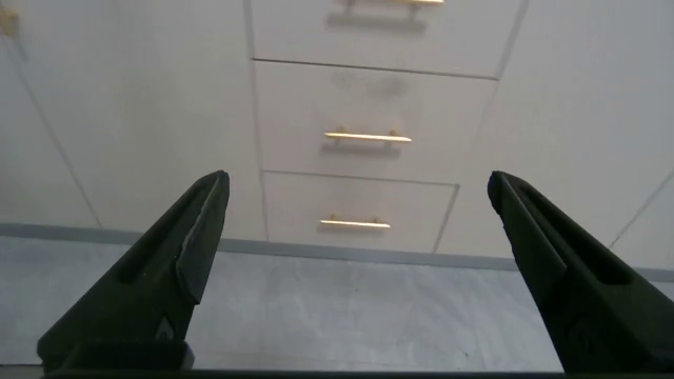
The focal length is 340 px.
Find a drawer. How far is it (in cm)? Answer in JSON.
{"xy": [310, 199], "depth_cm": 69.8}
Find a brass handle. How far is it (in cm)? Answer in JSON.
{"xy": [340, 135], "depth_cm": 59.3}
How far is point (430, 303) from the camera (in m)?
0.794
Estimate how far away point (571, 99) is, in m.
0.546
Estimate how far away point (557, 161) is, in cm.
62.2
